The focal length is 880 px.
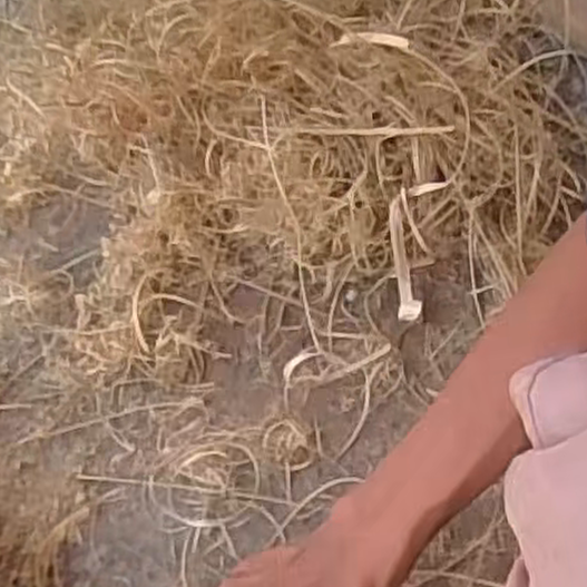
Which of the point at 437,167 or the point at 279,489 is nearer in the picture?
the point at 279,489

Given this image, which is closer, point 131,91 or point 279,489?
point 279,489

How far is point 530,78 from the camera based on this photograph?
83.9 cm

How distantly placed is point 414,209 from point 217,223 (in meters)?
0.179

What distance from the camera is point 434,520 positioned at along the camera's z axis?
46.5 cm

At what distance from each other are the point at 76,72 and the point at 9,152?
102 mm

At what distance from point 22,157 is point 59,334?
7.87 inches

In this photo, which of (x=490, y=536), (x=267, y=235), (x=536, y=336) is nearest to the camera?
(x=536, y=336)

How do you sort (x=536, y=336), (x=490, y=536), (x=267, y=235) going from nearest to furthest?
(x=536, y=336)
(x=490, y=536)
(x=267, y=235)

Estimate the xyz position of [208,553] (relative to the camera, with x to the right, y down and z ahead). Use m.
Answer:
(-0.057, 0.181, 0.640)

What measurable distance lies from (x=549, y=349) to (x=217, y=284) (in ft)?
1.341

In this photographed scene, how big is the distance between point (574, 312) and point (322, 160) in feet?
1.390

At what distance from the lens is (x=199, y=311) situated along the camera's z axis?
739mm

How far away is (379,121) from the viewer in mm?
797

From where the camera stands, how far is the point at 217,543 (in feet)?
2.102

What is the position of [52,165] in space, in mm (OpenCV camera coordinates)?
(-226, -124, 866)

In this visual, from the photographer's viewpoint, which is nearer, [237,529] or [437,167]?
[237,529]

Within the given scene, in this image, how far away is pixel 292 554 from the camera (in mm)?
493

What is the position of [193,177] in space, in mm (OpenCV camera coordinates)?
(-92, -110, 838)

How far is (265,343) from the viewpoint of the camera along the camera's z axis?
2.468 feet

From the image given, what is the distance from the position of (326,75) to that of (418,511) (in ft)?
1.588

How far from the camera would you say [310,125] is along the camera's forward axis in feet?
2.709

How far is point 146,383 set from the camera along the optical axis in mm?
729
